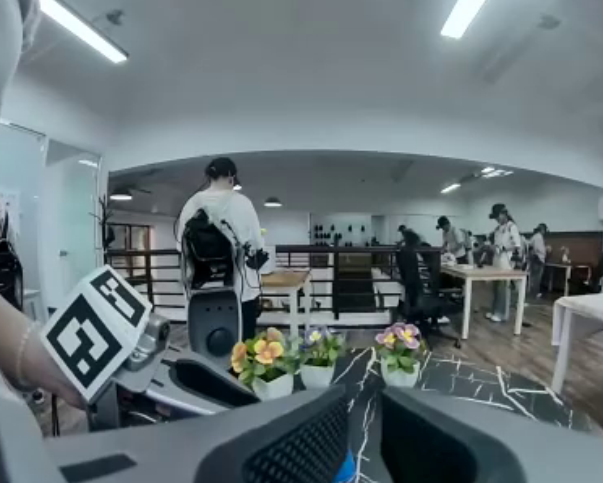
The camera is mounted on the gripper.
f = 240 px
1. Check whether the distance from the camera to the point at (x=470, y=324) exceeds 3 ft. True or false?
True.
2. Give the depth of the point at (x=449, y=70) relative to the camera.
About 7.6 ft.
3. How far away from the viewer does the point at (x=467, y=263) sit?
About 8.7 ft.
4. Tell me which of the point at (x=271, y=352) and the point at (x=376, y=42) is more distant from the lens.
The point at (x=376, y=42).
